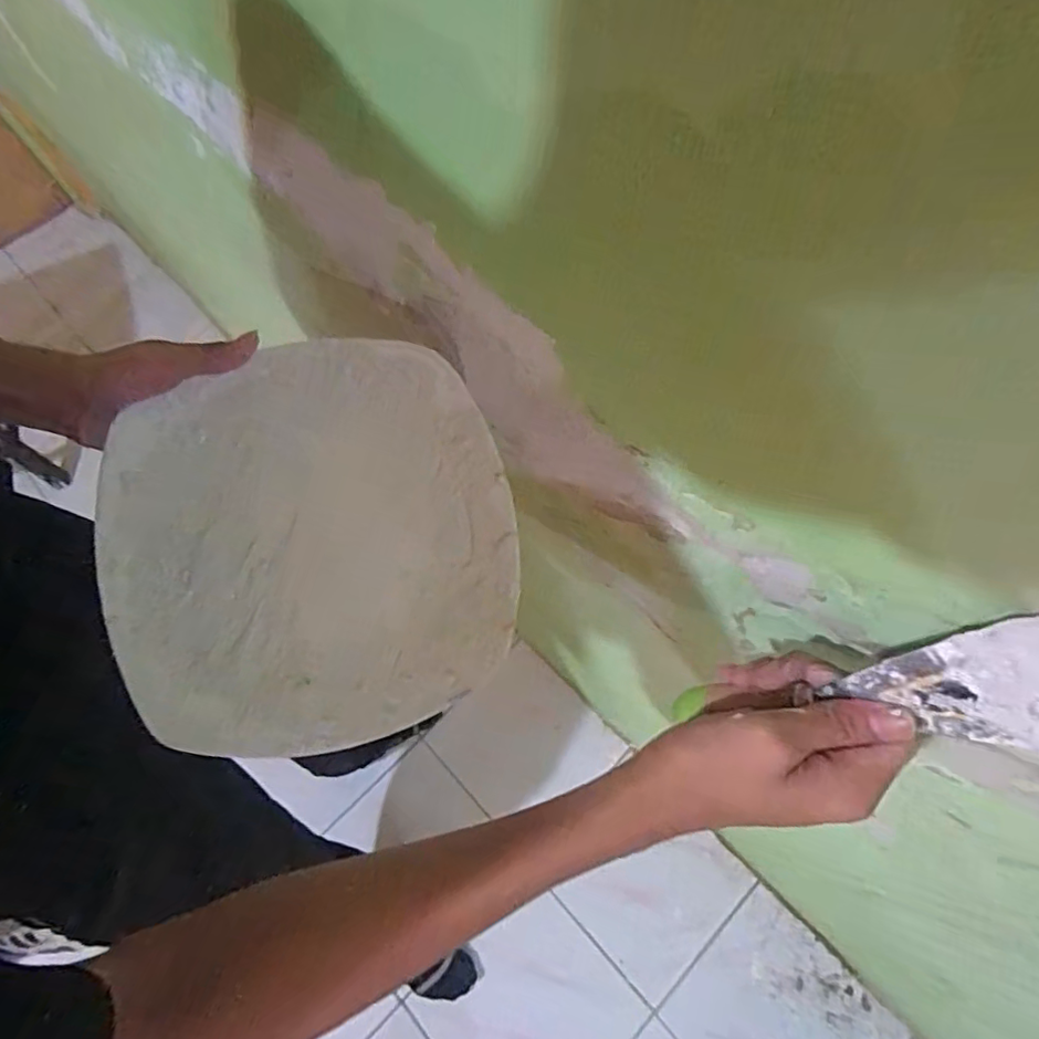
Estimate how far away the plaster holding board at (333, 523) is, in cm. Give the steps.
Opposite edges: (96, 550), (520, 550)
Real size ~ 25.3 cm
Size in pixels = 520 - 96 = 424 px
Focal length ~ 620 px
Distance = focal length * real size / size in pixels = 620 * 25.3 / 424 = 37.0 cm
